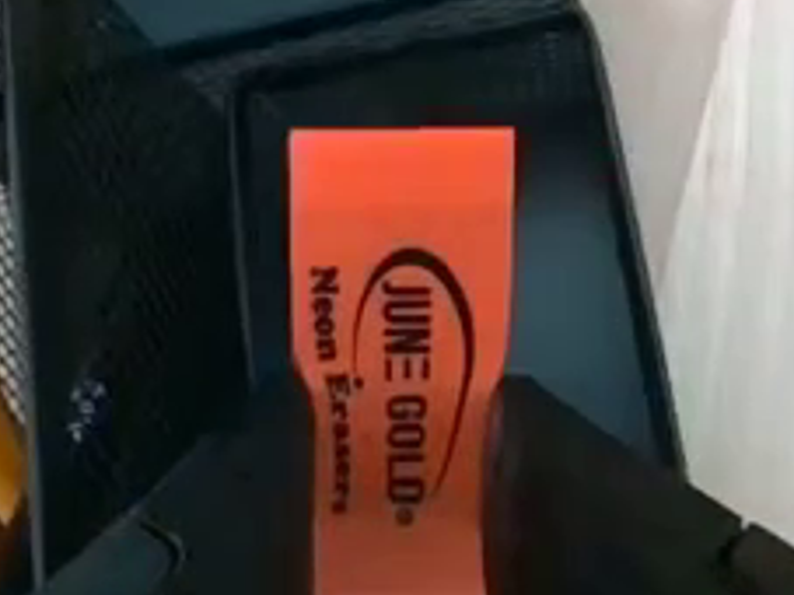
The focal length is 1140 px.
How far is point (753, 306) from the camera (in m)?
0.175
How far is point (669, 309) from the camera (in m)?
0.179
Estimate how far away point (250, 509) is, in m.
0.076
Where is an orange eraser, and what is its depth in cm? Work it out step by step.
Location: (403, 190)
Edges: (302, 371), (498, 371)
Size in pixels = 498 − 302 = 196 px
Real size ≈ 1.8 cm
Depth = focal length × real size / size in pixels = 1140 × 1.8 / 196 = 10.5 cm
